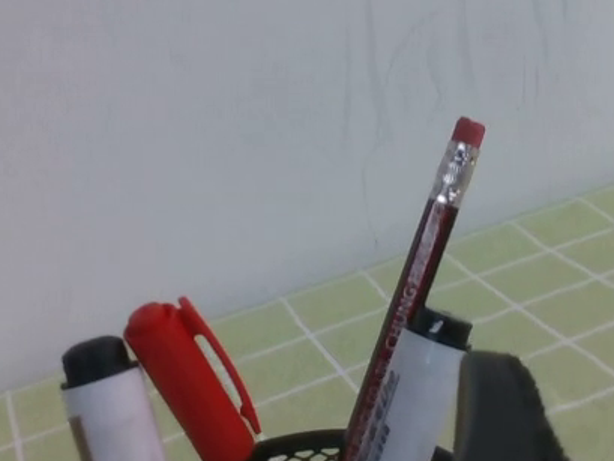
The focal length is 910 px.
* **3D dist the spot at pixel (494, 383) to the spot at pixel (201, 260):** 38.9cm.
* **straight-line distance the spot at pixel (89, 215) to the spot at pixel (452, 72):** 20.8cm.
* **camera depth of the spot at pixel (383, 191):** 51.0cm.
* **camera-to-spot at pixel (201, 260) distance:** 48.4cm.
